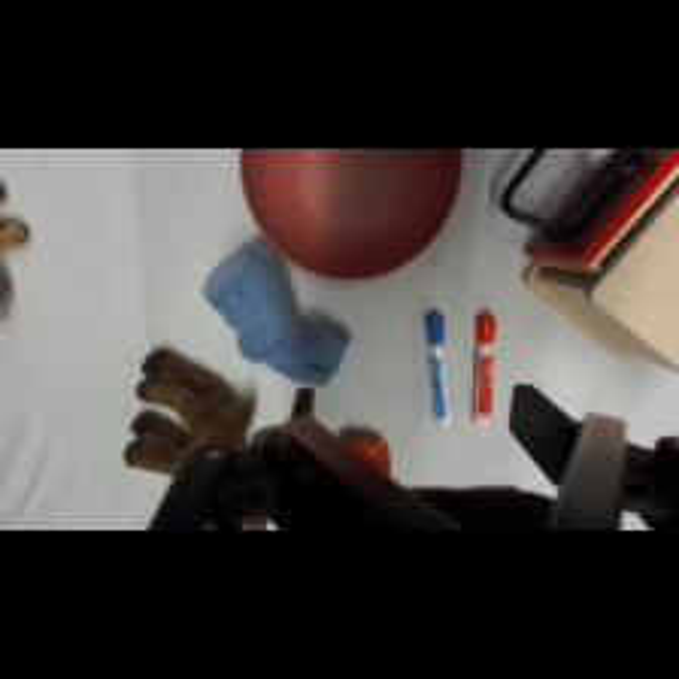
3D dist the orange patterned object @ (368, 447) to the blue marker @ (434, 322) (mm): 147
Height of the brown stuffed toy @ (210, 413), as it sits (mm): 50
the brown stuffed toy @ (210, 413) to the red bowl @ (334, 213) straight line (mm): 229
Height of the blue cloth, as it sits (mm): 70
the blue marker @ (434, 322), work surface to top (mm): 15
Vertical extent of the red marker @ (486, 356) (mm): 17
